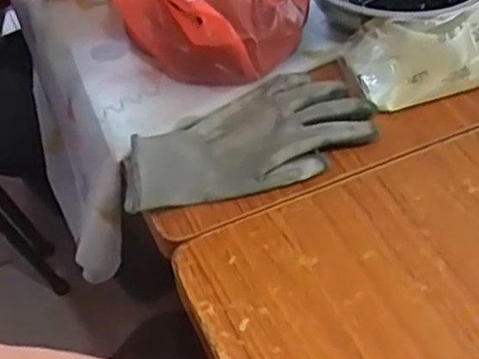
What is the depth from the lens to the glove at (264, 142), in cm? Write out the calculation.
Opposite edges: (125, 187), (371, 105)
Actual span across the line of sight: about 21.7 cm
Apparent span = sqrt((371 - 125)^2 + (187 - 105)^2) = 259 px
Focal length: about 670 px
Depth = focal length * actual span / apparent span = 670 * 21.7 / 259 = 56.1 cm
